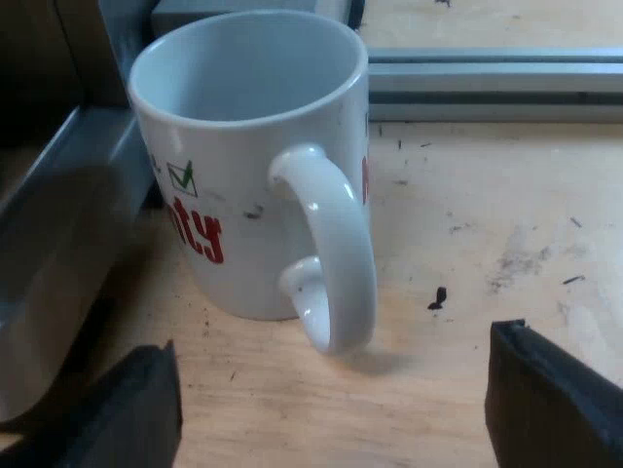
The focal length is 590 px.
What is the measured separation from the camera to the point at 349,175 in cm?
20.7

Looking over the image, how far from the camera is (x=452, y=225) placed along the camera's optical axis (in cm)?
27.5

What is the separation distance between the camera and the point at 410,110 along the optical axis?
33.1cm

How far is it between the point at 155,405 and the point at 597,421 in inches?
2.63

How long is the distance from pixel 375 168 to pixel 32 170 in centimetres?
16.1

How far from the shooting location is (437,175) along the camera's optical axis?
30.2 centimetres

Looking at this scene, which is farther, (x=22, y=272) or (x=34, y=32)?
(x=34, y=32)

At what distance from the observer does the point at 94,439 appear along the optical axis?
3.08 inches

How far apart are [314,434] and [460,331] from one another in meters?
0.070

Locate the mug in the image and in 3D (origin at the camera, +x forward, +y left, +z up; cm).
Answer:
[224,234], at (20.9, 3.4, 0.4)

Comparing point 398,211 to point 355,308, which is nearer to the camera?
point 355,308

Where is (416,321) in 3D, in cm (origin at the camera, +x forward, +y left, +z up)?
(23.6, -3.8, -3.0)

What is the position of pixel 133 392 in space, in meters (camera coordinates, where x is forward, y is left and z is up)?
(0.092, 0.029, -0.023)

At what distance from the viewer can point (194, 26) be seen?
0.745 ft

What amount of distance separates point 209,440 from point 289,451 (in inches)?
1.11

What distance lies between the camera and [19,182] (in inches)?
8.60

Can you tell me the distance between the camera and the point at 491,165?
30.5 cm

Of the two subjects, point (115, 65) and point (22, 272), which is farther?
point (115, 65)
